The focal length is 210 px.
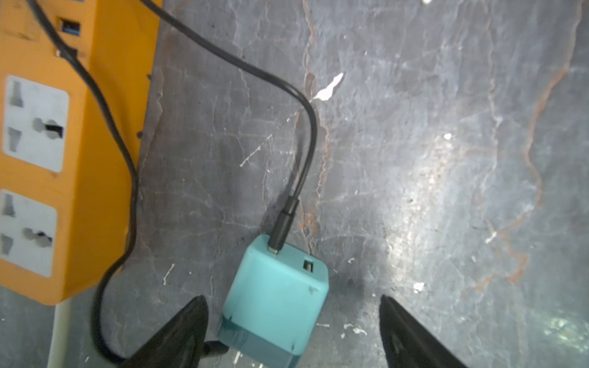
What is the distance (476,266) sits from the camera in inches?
4.00

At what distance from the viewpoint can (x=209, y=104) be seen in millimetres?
113

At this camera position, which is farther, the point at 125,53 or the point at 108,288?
the point at 108,288

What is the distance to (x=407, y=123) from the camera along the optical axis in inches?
3.93

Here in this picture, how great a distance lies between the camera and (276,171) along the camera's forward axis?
11.1 cm

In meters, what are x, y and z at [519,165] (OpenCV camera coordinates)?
(0.102, -0.008, 0.095)

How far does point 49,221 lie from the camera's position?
99 millimetres

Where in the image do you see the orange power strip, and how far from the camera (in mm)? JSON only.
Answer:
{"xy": [102, 125], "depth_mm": 100}

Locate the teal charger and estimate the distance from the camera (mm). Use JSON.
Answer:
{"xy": [275, 307], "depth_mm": 86}

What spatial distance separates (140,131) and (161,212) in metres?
0.04

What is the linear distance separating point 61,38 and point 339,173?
0.13 m

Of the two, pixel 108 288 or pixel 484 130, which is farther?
pixel 108 288

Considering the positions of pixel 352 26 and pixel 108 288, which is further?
pixel 108 288

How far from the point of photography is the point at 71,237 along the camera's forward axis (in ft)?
0.33

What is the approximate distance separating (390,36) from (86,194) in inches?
6.30

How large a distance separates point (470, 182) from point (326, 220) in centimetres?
6.9

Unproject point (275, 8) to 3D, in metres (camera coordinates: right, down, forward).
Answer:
(-0.009, -0.080, 0.103)

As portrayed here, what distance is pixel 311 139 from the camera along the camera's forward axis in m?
0.11

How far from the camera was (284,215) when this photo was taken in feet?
0.33
